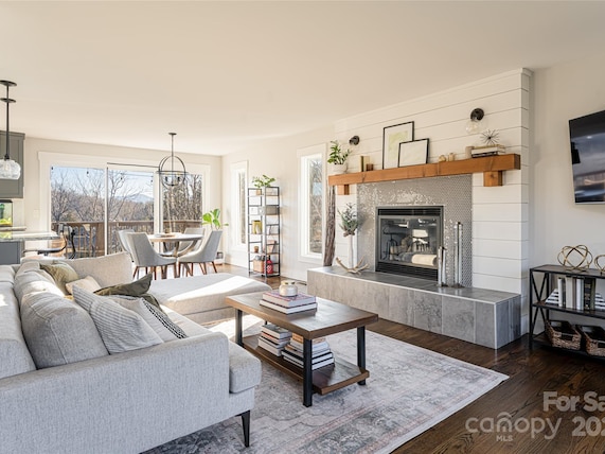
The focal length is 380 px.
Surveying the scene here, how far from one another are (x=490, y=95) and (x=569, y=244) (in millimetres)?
1562

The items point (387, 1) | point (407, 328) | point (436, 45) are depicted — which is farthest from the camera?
point (407, 328)

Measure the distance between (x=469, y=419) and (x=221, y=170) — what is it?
24.7ft

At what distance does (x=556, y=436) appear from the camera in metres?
1.98

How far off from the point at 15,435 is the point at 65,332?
1.16 ft

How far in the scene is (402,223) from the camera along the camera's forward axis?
458cm

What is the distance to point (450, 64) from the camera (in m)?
3.32

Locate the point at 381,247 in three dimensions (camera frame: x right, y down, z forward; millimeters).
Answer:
(1006, 262, 4808)

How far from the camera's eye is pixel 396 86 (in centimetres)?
391

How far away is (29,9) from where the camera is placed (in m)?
2.51

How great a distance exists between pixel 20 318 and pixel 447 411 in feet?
7.45

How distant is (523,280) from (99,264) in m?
3.93

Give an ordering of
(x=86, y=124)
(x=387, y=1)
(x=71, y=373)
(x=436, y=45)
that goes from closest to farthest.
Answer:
(x=71, y=373), (x=387, y=1), (x=436, y=45), (x=86, y=124)

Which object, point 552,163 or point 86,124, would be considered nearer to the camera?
point 552,163

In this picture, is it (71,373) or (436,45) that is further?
(436,45)

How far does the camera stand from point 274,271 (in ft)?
22.5

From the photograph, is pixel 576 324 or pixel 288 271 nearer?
pixel 576 324

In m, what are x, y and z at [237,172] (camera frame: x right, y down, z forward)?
(-1.38, -1.17, 8.24)

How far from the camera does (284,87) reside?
401cm

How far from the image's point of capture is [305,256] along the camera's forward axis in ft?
21.0

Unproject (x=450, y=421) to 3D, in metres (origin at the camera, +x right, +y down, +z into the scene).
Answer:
(0.83, 1.09, 2.13)

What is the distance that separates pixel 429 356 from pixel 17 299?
2.77 metres

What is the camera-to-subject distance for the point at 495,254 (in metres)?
3.64
